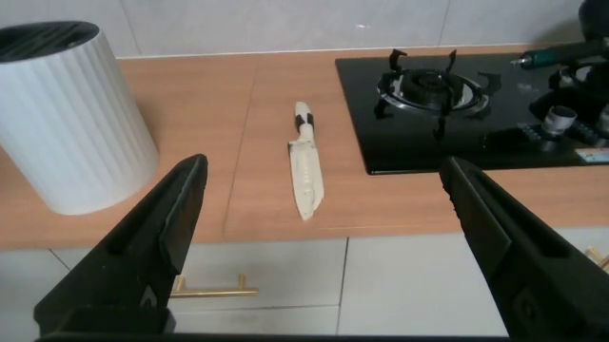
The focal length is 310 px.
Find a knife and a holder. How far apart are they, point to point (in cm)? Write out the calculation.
Knife: at (304, 171), depth ≈ 43.6 cm
Holder: at (70, 113), depth ≈ 33.2 cm
Difference in the image plane ≈ 26.0 cm
Depth difference = 43.6 − 33.2 = 10.4 cm
Straight-line distance = √(difference in the image plane² + depth difference²) = √(26.0² + 10.4²) = 28.0 cm
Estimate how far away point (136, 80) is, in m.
0.67
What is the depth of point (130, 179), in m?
0.42
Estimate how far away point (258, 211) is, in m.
0.40
